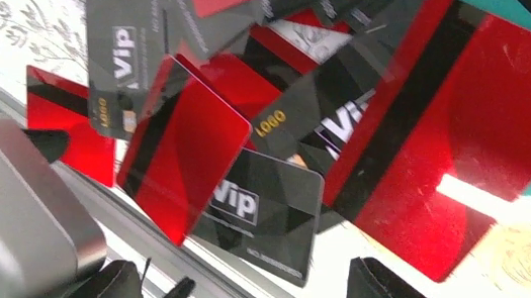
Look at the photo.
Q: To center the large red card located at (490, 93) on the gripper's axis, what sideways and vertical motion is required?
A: 72 mm right; 25 mm up.
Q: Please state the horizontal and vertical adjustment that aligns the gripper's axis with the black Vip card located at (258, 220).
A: 4 mm right; 47 mm down.
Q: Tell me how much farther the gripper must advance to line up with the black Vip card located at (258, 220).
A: About 83 mm.
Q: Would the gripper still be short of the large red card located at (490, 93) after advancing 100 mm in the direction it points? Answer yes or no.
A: No.
